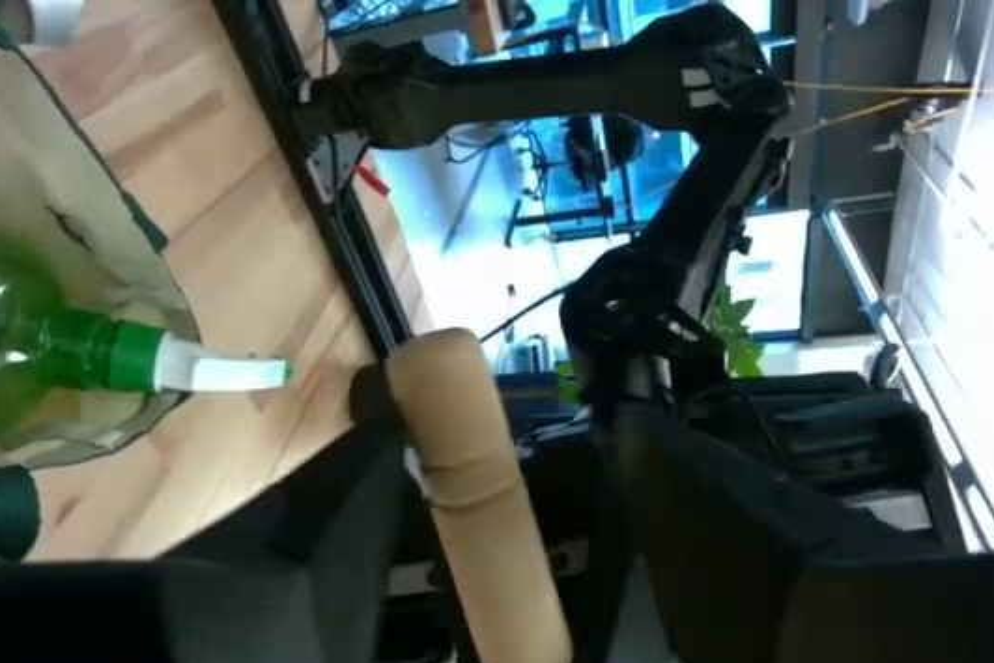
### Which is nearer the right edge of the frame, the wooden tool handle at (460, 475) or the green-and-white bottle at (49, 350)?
the wooden tool handle

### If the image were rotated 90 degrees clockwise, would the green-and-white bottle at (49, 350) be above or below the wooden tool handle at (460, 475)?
above

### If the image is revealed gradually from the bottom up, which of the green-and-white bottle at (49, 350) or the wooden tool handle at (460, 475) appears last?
the green-and-white bottle

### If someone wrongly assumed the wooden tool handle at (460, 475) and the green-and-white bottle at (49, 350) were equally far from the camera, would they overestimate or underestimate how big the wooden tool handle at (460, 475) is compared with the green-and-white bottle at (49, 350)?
overestimate

